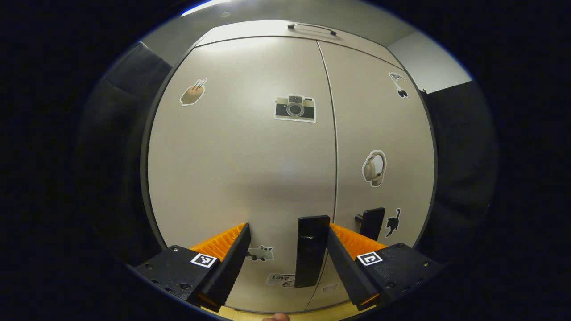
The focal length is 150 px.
(1) Give the depth of the headphone sticker @ 373,168 relative to the camera. (Unit: centimetres) Digits only.
Solution: 17.7
(2) Give the depth of the tall pale grey shoe cabinet @ 250,147 relative to the camera. (Unit: centimetres) Digits only.
Solution: 15.8
(3) Give the depth of pixel 227,138 relative to the camera. (Unit: centimetres) Digits only.
Solution: 15.6
(4) Give the depth of the small black cat sticker @ 392,221 relative to the camera. (Unit: centimetres) Digits only.
Solution: 17.7
(5) Give the depth of pixel 356,115 relative to the camera. (Unit: centimetres) Digits only.
Solution: 17.6
(6) Give the depth of pixel 299,206 relative to the camera. (Unit: centimetres) Digits only.
Solution: 16.0
